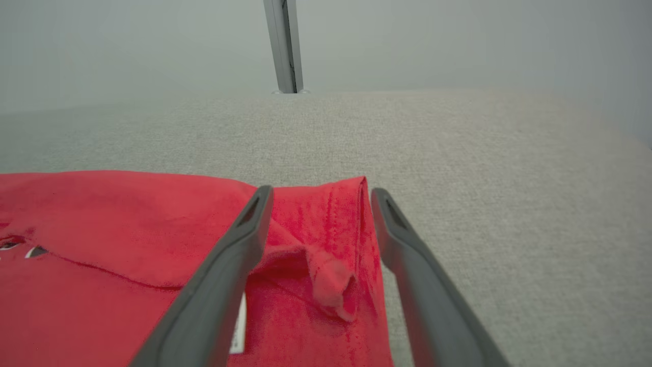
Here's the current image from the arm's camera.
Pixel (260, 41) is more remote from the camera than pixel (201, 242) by 16 in.
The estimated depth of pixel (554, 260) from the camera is 6 in.
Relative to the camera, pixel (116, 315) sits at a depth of 5 in.
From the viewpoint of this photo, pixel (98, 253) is 6 in away.
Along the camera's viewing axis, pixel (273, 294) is 5 in out.
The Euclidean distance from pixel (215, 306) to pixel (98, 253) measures 5 in.
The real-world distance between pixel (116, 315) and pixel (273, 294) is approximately 3 in.
